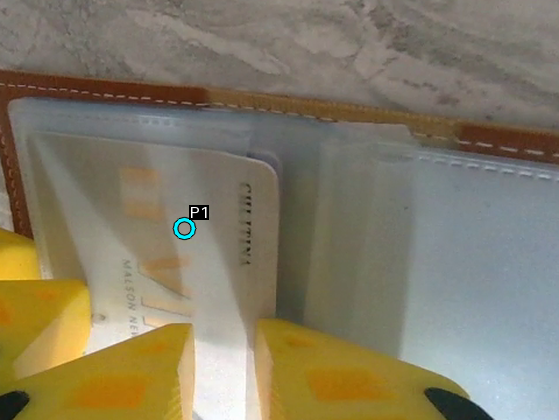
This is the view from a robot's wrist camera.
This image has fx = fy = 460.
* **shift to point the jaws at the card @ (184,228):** 0.3 inches to the left; 0.9 inches up
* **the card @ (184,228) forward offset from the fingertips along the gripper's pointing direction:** 0.3 inches
